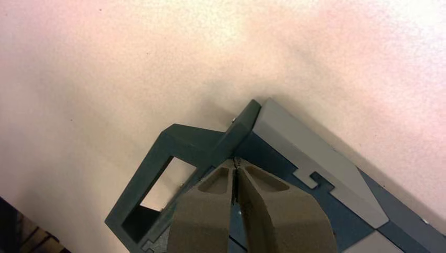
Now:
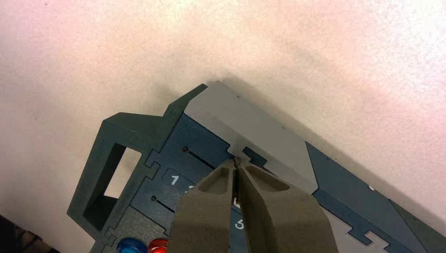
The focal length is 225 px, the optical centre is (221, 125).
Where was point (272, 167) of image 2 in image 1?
[341, 194]
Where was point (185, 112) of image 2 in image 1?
[254, 130]
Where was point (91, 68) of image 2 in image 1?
[136, 74]
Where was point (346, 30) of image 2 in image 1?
[411, 56]
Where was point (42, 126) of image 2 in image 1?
[76, 127]
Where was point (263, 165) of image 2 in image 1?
[330, 191]
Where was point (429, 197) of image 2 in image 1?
out of view
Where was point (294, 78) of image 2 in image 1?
[349, 101]
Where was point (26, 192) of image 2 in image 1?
[49, 192]
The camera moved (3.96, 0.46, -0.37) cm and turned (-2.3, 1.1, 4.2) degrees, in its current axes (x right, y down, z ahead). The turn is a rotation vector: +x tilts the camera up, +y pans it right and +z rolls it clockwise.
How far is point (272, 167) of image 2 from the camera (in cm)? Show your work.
In image 1: (341, 194)
Lens distortion: small
With the camera's turn undone = (341, 194) rotated by (2.3, -1.1, -4.2) degrees = (339, 175)
Disparity in x = 339 - 272 = 67 px
Pixels from centre = 339 - 221 = 118 px
Depth = (focal length × move right - pixels from centre × move ahead) / disparity = (225 × 3.96 - 118 × (-0.37)) / 67 = (891 - (-43.66)) / 67 = 934.66 / 67 = 14.0 cm
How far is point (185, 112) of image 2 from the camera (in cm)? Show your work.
In image 1: (254, 130)
Lens distortion: small
With the camera's turn undone = (254, 130) rotated by (2.3, -1.1, -4.2) degrees = (250, 119)
Disparity in x = 250 - 185 = 65 px
Pixels from centre = 250 - 221 = 29 px
Depth = (focal length × move right - pixels from centre × move ahead) / disparity = (225 × 3.96 - 29 × (-0.37)) / 65 = (891 - (-10.73)) / 65 = 901.73 / 65 = 13.9 cm
